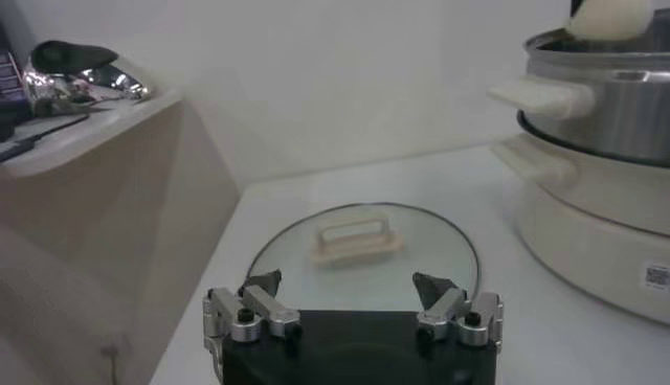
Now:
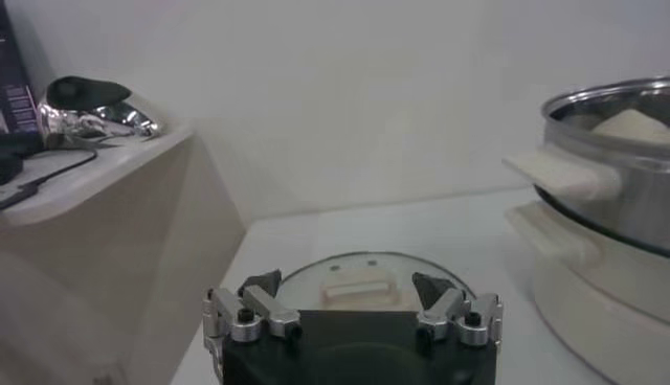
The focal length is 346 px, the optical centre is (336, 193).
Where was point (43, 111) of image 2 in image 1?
[29, 79]
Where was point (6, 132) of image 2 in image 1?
out of view
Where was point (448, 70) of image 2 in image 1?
[435, 23]
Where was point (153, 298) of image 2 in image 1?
[153, 267]
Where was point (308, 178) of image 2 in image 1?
[300, 139]
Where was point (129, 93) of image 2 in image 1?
[115, 56]
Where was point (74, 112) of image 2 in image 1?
[61, 76]
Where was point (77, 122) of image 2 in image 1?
[65, 88]
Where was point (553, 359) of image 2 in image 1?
[537, 282]
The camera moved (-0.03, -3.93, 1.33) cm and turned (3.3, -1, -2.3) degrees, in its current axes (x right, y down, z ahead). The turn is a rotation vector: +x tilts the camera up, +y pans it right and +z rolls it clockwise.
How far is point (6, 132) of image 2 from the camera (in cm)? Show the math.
Match in image 1: out of view, so can't triangulate
Depth ≈ 58.9 cm
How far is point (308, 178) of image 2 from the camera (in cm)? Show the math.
Match in image 1: (300, 139)
Lens distortion: small
Without the rotation = (300, 139) rotated by (-3.3, 1, 2.3) degrees = (308, 158)
Shift in y = 158 − 178 = -20 px
Pixels from centre = 158 − 193 = -35 px
Depth = (focal length × move down − pixels from centre × move ahead) / shift = (346 × (-3.93) − (-35) × 1.33) / (-20) = (-1359.78 − (-46.55)) / (-20) = -1313.23 / (-20) = 65.7 cm
